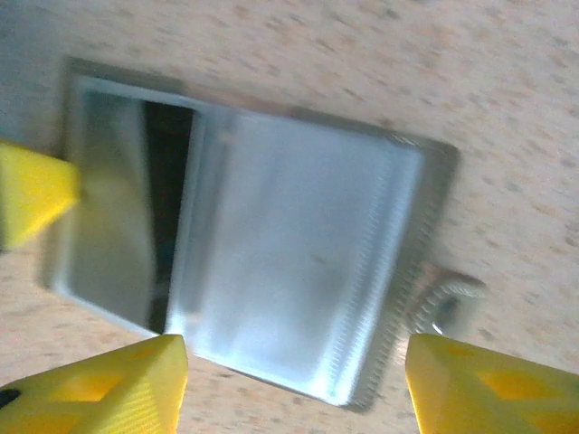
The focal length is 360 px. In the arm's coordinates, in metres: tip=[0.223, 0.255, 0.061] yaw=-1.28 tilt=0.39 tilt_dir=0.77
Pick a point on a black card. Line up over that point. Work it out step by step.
Black card: pixel (169, 200)
Going straight down, the gripper lands at: (315, 300)
Offset right in the picture ≈ -0.057 m
Offset up in the picture ≈ 0.038 m
Picture right, in the arm's axes = (cos(yaw), sin(yaw)) = (cos(-1.28), sin(-1.28)) = (0.287, -0.958)
Picture up, in the arm's axes = (-sin(yaw), cos(yaw)) = (0.958, 0.287)
Move = offset right × picture right + offset up × picture up = -0.057 × (0.287, -0.958) + 0.038 × (0.958, 0.287) = (0.020, 0.066) m
Target = tip + move = (0.223, 0.255) + (0.020, 0.066) = (0.243, 0.321) m
Distance to move = √(0.020² + 0.066²) = 0.069 m
Lined up already (within 0.02 m)? 0.069 ≥ 0.02, so no
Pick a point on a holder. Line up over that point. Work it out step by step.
Holder: pixel (298, 245)
Going straight down, the gripper lands at: (315, 300)
Offset right in the picture ≈ -0.006 m
Offset up in the picture ≈ 0.021 m
Picture right, in the arm's axes = (cos(yaw), sin(yaw)) = (cos(-1.28), sin(-1.28)) = (0.287, -0.958)
Picture up, in the arm's axes = (-sin(yaw), cos(yaw)) = (0.958, 0.287)
Move = offset right × picture right + offset up × picture up = -0.006 × (0.287, -0.958) + 0.021 × (0.958, 0.287) = (0.018, 0.012) m
Target = tip + move = (0.223, 0.255) + (0.018, 0.012) = (0.241, 0.267) m
Distance to move = √(0.018² + 0.012²) = 0.022 m
Lined up already (within 0.02 m)? 0.022 ≥ 0.02, so no
